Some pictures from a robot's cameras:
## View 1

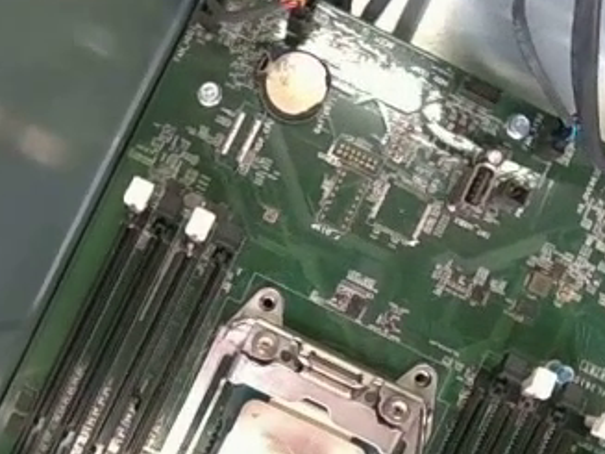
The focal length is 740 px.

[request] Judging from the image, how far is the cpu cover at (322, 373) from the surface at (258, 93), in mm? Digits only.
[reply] 92
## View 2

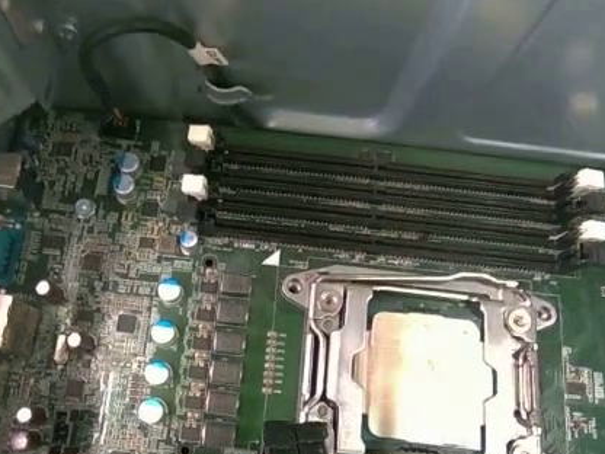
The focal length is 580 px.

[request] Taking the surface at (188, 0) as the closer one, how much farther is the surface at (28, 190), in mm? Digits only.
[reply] 32
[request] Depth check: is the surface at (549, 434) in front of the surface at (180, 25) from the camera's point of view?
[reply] Nope
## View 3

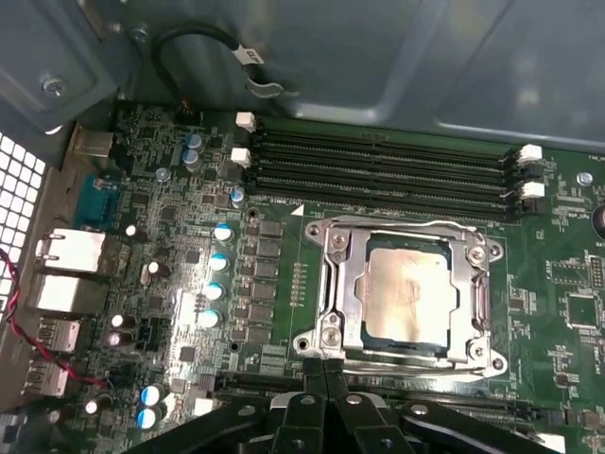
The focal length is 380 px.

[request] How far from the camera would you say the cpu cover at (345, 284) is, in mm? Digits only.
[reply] 180
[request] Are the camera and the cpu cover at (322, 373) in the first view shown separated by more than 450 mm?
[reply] Nope
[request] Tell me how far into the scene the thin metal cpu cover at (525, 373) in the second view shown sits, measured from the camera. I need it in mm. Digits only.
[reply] 209
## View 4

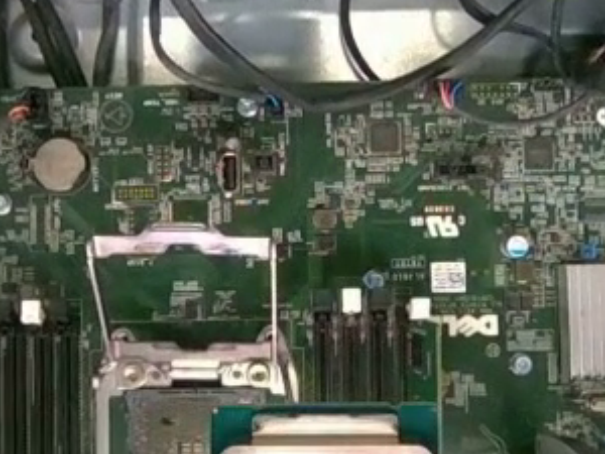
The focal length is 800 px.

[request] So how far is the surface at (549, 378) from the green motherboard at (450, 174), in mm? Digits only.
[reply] 84
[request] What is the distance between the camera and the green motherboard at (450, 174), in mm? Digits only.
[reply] 302
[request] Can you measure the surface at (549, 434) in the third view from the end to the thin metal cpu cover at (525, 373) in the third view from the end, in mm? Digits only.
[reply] 23
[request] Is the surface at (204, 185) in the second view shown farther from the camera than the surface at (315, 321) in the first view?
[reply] Nope
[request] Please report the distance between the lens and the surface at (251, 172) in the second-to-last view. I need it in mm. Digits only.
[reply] 187
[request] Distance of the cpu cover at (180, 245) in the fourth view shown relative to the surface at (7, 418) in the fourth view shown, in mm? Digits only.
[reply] 92
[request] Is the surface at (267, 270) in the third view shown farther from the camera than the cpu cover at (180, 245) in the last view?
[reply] Nope
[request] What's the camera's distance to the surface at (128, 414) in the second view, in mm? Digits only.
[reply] 193
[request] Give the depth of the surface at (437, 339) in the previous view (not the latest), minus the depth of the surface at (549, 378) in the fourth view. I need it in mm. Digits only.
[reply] -127
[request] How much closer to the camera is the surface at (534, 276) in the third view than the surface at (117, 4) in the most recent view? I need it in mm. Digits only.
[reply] 129
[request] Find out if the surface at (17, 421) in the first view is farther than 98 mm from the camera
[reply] Yep
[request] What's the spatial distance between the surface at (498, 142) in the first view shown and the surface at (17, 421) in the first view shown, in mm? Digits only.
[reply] 179
